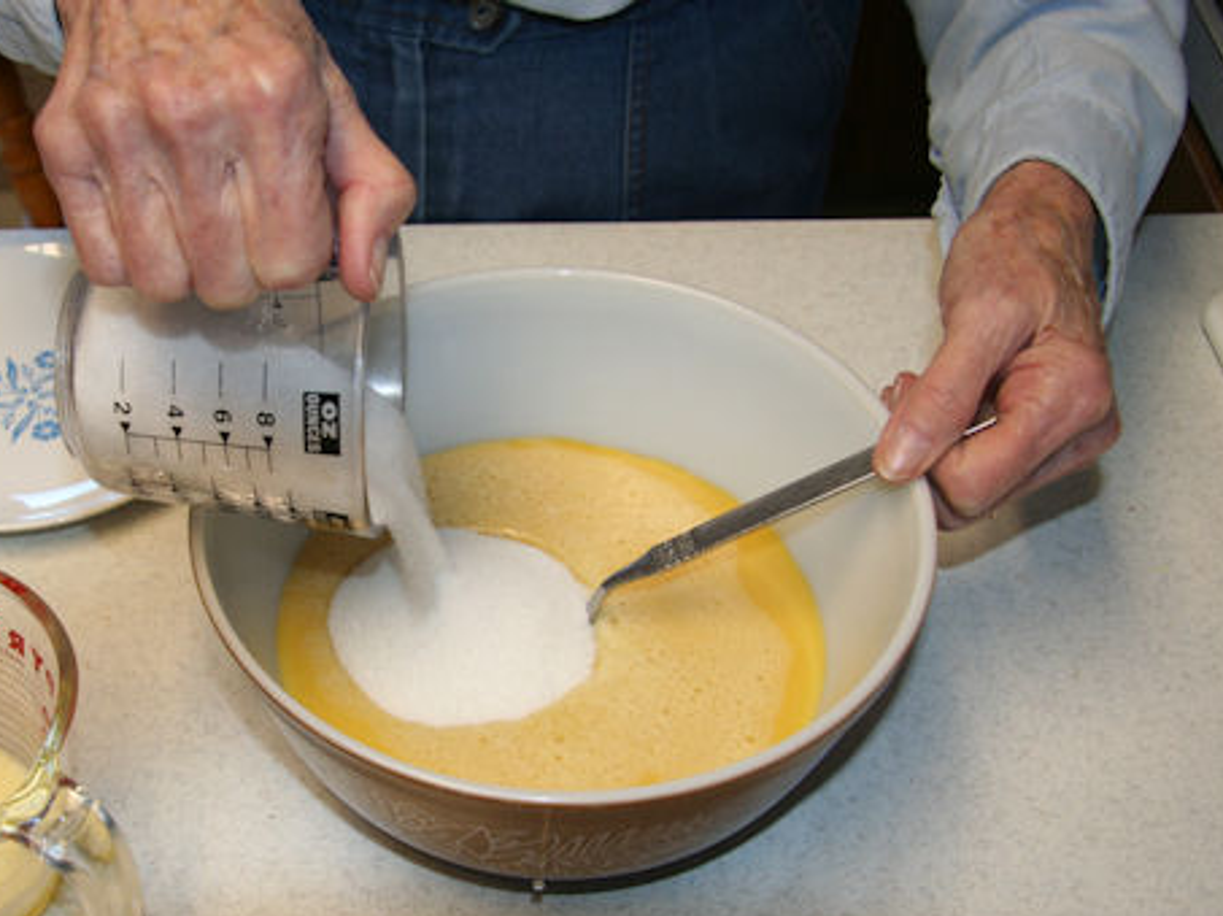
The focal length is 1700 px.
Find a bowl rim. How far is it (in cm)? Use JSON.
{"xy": [633, 793], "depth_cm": 50.4}
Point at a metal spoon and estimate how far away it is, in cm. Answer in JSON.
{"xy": [749, 520], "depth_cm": 62.0}
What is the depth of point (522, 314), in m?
0.683
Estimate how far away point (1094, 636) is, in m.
0.658
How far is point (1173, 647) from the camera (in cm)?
65.1
